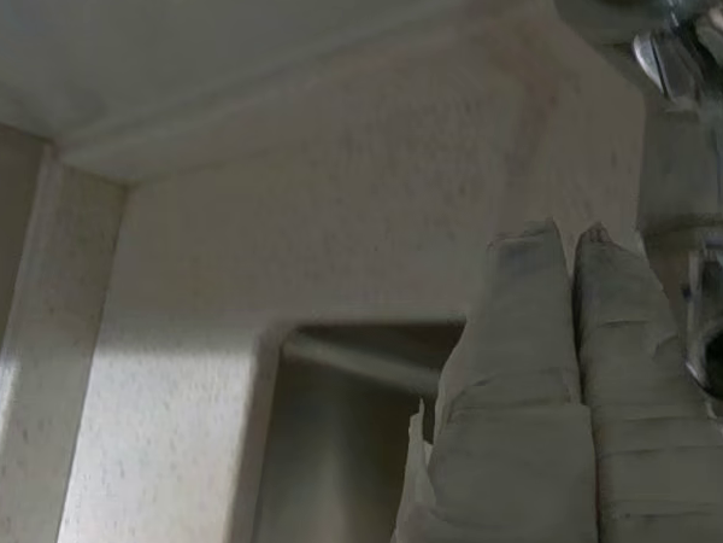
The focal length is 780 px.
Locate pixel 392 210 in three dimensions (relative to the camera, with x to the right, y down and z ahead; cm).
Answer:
(1.3, -2.3, 29.9)

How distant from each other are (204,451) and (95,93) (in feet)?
0.611

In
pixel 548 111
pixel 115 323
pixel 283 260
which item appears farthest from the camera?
pixel 115 323

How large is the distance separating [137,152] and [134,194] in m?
0.042

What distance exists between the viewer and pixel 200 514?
35.6 cm

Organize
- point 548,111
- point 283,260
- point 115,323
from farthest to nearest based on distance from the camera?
1. point 115,323
2. point 283,260
3. point 548,111

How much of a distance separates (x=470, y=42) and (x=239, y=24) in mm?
96

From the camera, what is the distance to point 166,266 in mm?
419

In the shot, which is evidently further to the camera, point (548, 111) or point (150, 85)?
point (150, 85)

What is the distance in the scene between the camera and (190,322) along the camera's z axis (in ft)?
1.281

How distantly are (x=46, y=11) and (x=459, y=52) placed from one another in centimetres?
17.5

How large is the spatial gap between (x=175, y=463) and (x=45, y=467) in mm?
113

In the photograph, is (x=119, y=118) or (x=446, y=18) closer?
(x=446, y=18)

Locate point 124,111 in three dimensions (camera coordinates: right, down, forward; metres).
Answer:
(-0.118, -0.081, 0.426)

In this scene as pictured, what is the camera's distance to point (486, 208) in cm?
26.7

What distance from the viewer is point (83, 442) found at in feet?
1.484

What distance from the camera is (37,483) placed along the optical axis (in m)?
0.451

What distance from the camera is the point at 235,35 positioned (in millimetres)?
329

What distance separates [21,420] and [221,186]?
17.8cm

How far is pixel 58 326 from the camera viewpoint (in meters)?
0.465

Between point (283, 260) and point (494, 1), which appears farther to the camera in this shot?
point (283, 260)

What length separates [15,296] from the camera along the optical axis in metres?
0.465

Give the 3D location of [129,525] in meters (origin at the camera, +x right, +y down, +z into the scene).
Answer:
(-0.111, 0.124, 0.397)
